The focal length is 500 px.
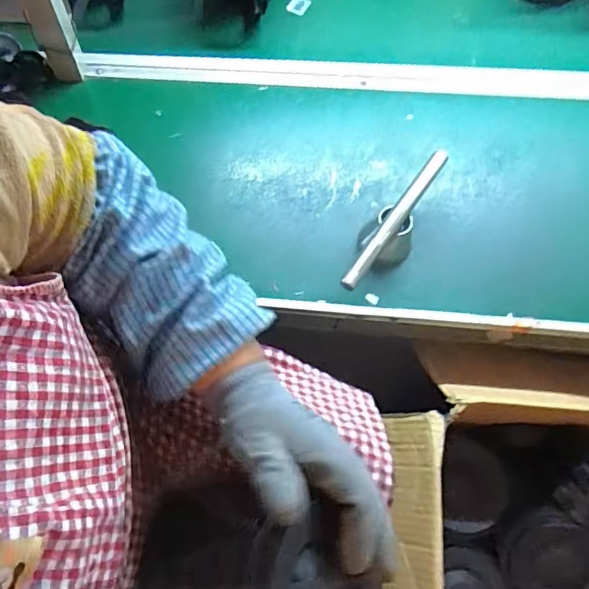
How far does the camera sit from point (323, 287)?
597mm

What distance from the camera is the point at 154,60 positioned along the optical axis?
693 mm

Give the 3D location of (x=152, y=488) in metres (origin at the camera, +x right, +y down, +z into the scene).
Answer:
(-0.118, 0.157, 0.401)

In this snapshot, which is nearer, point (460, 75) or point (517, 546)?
point (517, 546)

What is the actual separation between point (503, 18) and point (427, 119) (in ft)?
0.77

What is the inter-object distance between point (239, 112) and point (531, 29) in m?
0.47

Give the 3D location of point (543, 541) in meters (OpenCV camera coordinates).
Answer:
(0.282, 0.286, 0.644)

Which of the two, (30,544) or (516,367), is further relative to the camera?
(516,367)

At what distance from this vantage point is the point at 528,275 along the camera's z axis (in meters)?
0.65

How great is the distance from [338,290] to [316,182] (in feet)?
0.50

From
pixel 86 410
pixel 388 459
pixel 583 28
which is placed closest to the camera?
pixel 86 410

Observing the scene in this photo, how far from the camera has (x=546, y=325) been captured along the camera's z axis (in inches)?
24.19

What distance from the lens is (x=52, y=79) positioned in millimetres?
669

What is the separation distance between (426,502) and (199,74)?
0.61 m

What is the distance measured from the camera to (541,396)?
620 mm

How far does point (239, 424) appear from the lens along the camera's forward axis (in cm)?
33.2

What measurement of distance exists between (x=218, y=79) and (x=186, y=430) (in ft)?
1.68

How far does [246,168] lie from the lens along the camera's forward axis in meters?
0.65

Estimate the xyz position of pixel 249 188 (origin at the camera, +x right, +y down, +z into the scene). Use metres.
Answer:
(-0.062, -0.138, 0.640)

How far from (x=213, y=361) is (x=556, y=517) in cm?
50.9

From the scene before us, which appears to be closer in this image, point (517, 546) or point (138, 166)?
point (138, 166)

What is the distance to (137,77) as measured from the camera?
0.69 metres

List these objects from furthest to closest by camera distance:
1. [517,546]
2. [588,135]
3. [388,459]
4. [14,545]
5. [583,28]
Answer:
[583,28] > [588,135] > [517,546] > [388,459] > [14,545]
